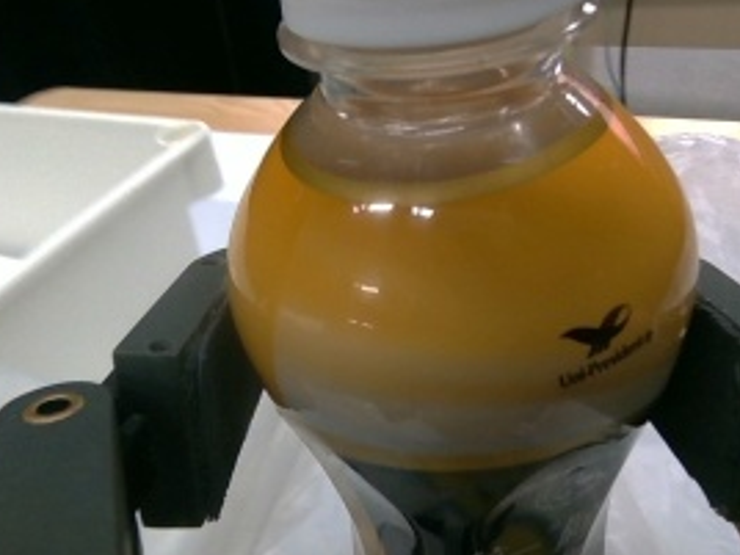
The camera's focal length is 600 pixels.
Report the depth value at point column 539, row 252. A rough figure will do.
0.06 m, roughly.

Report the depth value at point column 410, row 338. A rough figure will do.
0.06 m, roughly.

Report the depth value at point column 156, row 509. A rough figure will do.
0.08 m, roughly.

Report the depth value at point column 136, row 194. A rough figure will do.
0.20 m, roughly.

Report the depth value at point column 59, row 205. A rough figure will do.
0.29 m, roughly.

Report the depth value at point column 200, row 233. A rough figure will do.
0.24 m, roughly.

